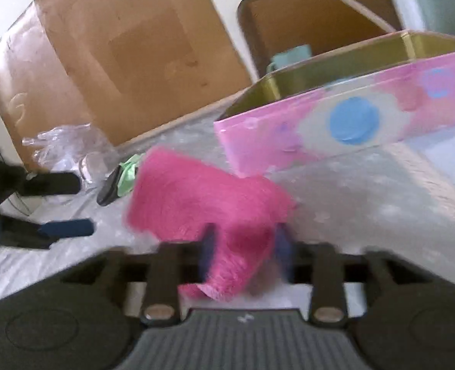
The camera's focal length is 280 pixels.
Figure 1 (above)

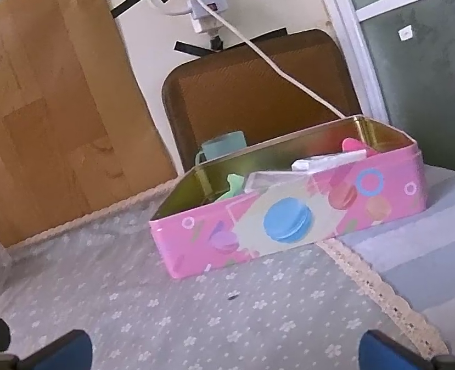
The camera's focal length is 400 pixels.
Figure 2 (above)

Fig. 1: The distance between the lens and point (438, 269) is eleven centimetres.
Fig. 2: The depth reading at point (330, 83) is seventy-seven centimetres.
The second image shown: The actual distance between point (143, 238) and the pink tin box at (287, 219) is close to thirty-one centimetres.
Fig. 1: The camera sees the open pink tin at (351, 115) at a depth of twenty-six centimetres.
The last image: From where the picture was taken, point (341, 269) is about thirty-three centimetres away.
